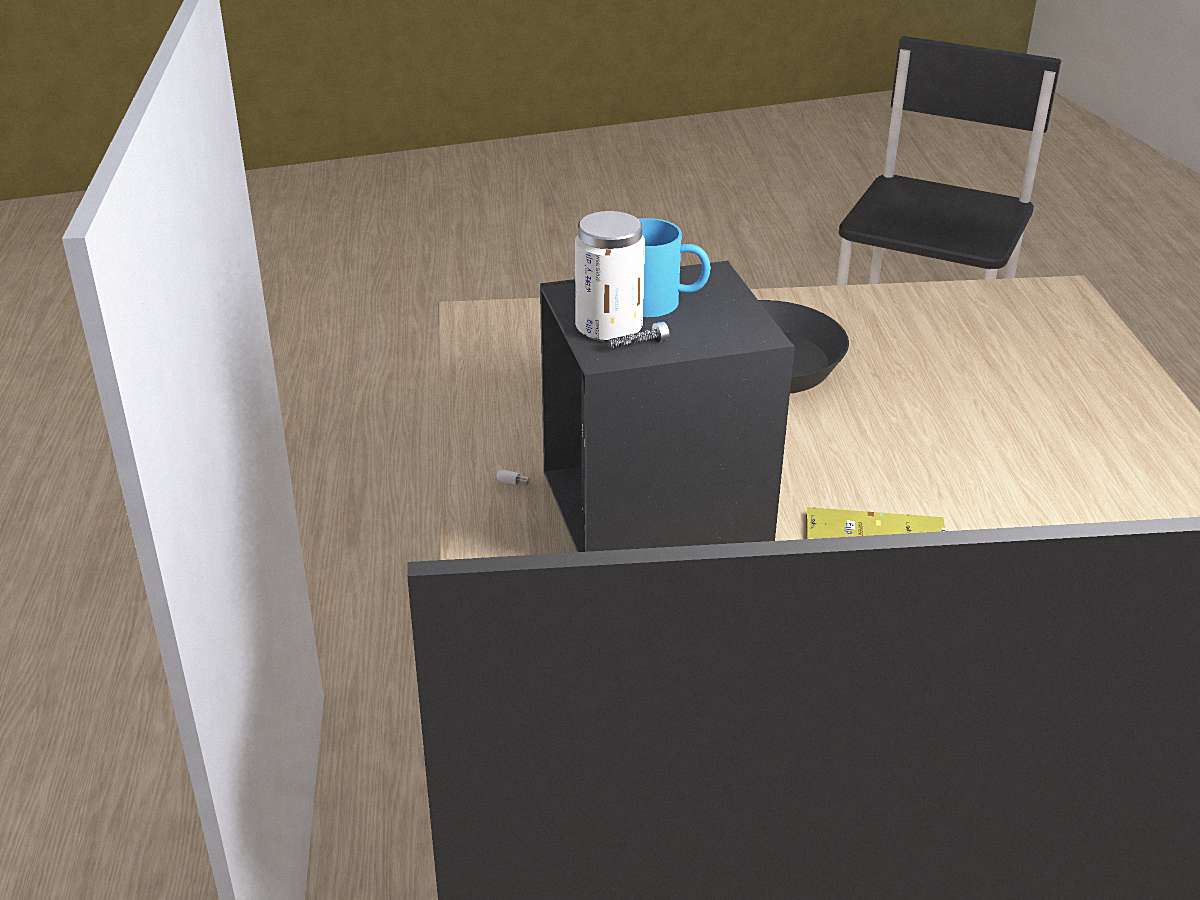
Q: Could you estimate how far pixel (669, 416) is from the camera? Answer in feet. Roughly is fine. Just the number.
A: 5
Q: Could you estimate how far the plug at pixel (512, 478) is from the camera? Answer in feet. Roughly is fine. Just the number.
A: 6
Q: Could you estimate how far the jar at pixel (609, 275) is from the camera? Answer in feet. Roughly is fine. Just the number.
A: 5
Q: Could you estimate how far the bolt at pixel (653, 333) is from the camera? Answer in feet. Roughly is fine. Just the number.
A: 5
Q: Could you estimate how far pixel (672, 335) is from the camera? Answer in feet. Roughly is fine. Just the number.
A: 5
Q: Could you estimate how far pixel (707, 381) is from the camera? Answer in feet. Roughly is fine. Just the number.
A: 5
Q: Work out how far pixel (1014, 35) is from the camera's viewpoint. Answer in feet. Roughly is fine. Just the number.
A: 19
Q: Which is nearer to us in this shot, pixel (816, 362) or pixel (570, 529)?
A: pixel (570, 529)
